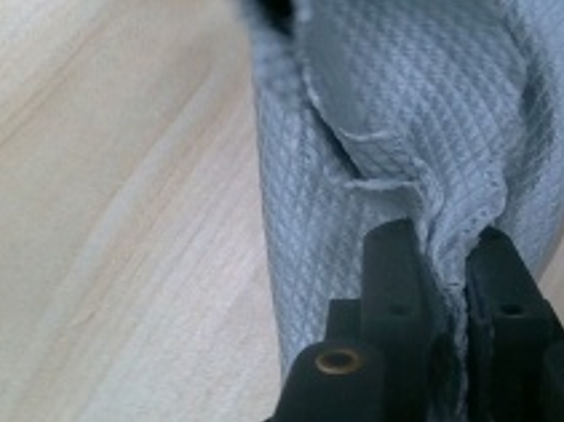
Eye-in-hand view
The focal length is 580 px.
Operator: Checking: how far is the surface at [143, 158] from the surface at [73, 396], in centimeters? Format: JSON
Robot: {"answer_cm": 5.1}
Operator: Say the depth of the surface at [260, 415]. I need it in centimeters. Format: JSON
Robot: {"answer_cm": 11.6}
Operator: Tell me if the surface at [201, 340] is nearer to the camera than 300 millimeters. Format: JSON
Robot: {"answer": true}
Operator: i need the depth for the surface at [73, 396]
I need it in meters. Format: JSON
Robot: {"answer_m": 0.123}
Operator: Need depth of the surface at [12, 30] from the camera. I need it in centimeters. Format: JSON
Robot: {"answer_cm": 14.8}
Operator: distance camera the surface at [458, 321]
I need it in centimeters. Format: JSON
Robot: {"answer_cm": 8.7}
